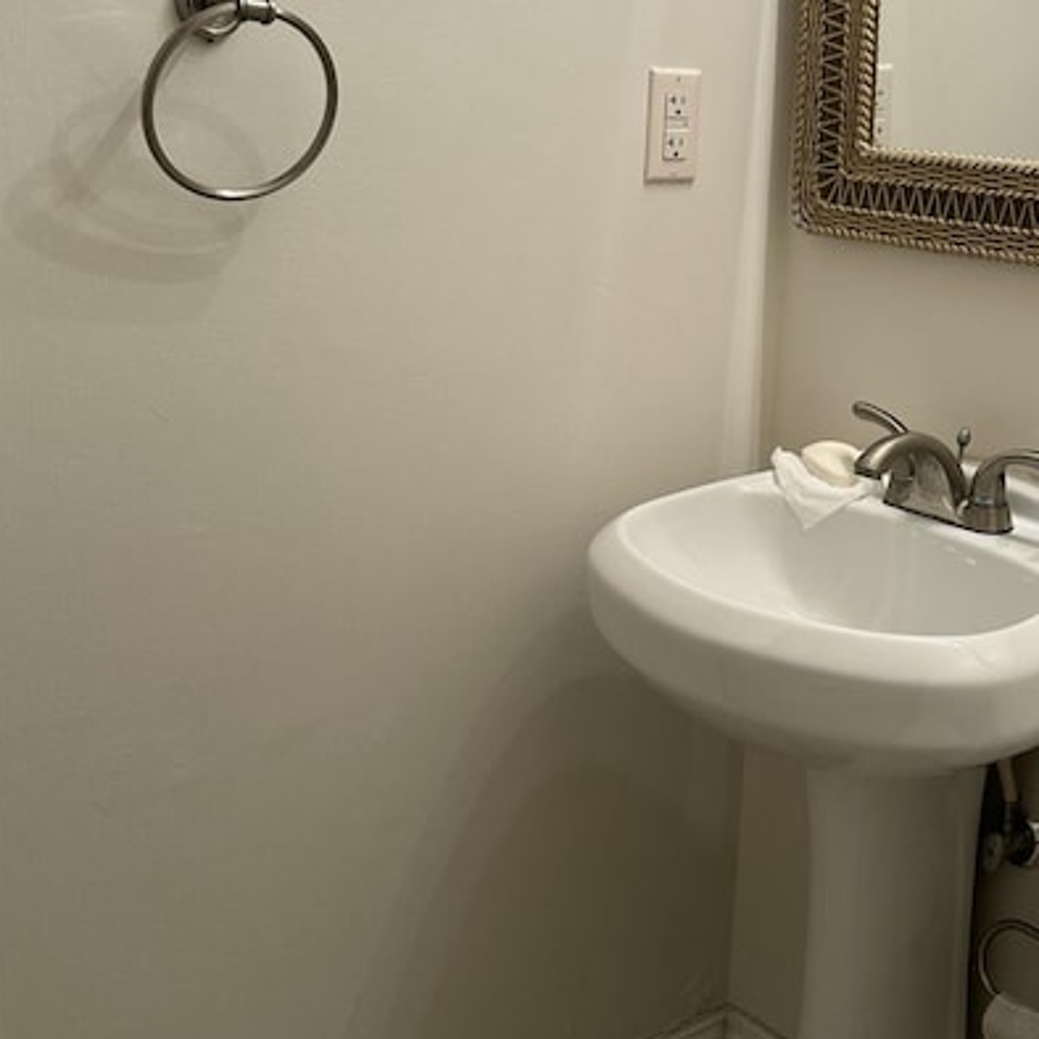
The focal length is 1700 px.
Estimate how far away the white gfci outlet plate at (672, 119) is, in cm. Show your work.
Edge pixels: (674, 68), (669, 185)
Physical size ≈ 11.7 cm
Size in the image = √((674 − 669)² + (185 − 68)²) = 117 px
Depth = focal length × physical size / size in the image = 1700 × 11.7 / 117 = 170.0 cm
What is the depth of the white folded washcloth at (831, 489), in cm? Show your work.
Edge pixels: (776, 490), (859, 453)
Physical size ≈ 9.0 cm
Size in the image = √((859 − 776)² + (490 − 453)²) = 91 px
Depth = focal length × physical size / size in the image = 1700 × 9.0 / 91 = 168.1 cm
